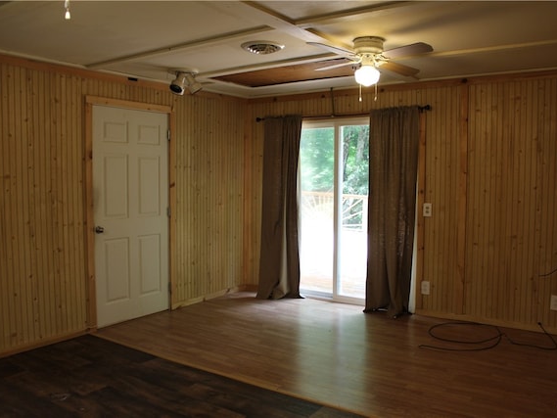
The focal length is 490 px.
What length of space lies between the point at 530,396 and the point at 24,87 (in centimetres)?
442

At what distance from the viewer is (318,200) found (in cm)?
582

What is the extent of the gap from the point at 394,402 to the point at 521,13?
2508 mm

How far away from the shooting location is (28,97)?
407 cm

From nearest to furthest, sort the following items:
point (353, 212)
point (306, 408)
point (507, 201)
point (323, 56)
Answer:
point (306, 408)
point (323, 56)
point (507, 201)
point (353, 212)

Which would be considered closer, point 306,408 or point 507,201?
point 306,408

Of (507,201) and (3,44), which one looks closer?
(3,44)

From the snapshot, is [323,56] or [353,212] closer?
[323,56]

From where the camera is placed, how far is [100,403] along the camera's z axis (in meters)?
3.23

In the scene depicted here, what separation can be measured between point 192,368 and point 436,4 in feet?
9.85

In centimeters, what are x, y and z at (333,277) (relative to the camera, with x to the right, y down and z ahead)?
(64, 79, 571)

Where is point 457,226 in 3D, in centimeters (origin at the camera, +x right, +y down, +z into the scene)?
(179, 18, 490)

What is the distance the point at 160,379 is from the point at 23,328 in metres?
1.36

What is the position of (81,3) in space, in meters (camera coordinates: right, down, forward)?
(-1.08, -1.13, 2.73)

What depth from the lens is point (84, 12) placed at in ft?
9.48

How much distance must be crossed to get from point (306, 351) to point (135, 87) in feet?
9.90

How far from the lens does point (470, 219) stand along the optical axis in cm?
484

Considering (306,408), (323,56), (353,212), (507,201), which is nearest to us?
(306,408)

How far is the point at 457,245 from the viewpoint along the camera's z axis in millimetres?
4896

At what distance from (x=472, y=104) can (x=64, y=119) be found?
380 centimetres

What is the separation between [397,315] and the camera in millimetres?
5068

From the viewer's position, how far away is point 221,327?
4.79 m

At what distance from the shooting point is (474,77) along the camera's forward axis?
15.6 ft
